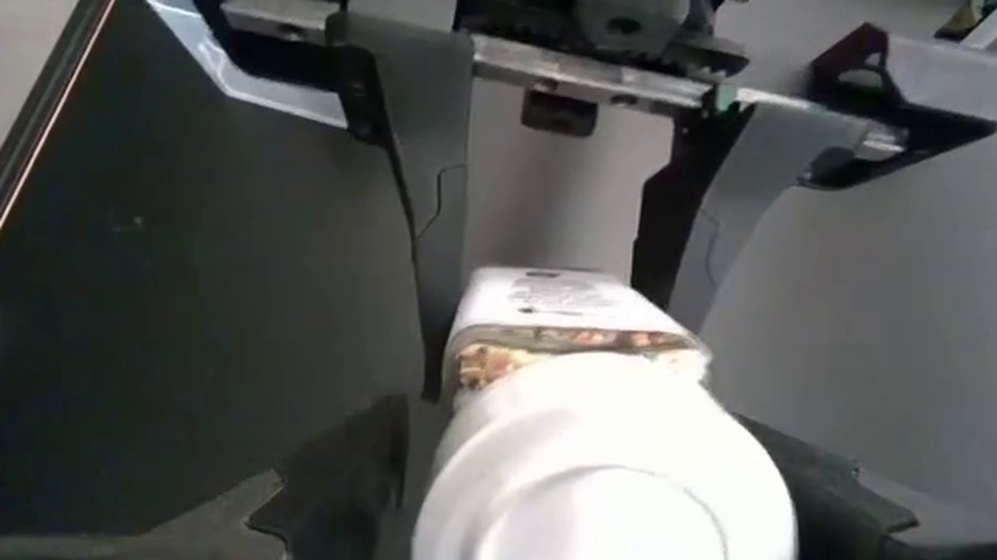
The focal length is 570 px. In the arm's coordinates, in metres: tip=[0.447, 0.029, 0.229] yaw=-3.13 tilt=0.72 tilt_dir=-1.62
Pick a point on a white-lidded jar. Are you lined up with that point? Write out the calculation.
White-lidded jar: at (604, 527)
Going straight down, the gripper lands at: (550, 415)
Offset right in the picture ≈ -0.001 m
Offset up in the picture ≈ -0.020 m
Picture right, in the arm's axes = (cos(yaw), sin(yaw)) = (cos(-3.13), sin(-3.13)) = (-1.000, -0.012)
Picture up, in the arm's axes = (-sin(yaw), cos(yaw)) = (0.012, -1.000)
Move = offset right × picture right + offset up × picture up = -0.001 × (-1.000, -0.012) + (-0.020) × (0.012, -1.000) = (0.001, 0.020) m
Target = tip + move = (0.447, 0.029) + (0.001, 0.020) = (0.448, 0.049) m
Length of the move = √(0.001² + 0.020²) = 0.02002 m
Lined up (within 0.02 m)? 0.02002 ≥ 0.02, so no
